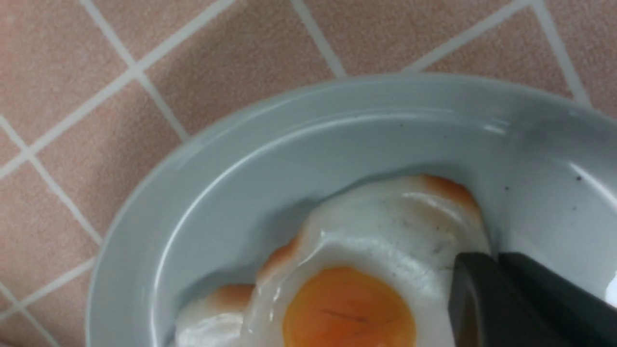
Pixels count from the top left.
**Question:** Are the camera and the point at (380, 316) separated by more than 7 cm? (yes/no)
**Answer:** Yes

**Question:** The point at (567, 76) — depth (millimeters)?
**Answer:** 104 mm

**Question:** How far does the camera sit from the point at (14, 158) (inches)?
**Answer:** 5.2 in

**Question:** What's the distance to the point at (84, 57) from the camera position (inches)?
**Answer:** 4.7 in

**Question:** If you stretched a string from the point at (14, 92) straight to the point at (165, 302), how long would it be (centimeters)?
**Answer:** 7.6 cm

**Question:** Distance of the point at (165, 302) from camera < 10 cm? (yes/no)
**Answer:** No

